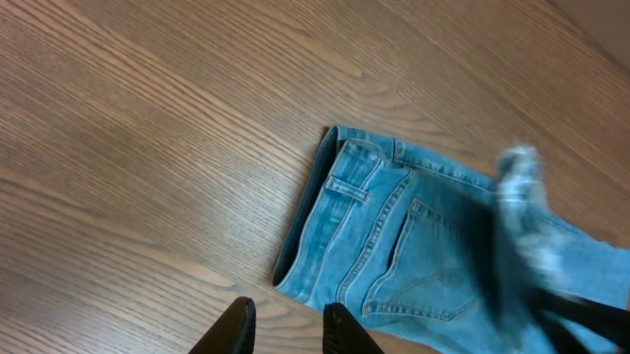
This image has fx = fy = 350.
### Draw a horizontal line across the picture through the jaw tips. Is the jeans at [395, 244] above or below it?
above

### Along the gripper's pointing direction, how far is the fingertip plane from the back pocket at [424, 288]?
25.1 centimeters

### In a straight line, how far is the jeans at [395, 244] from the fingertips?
33.5 centimeters

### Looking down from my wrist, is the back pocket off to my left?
no

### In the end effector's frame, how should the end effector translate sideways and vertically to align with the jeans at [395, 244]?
12.2 centimeters right and 16.1 centimeters down

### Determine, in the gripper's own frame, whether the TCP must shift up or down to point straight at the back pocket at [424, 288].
down

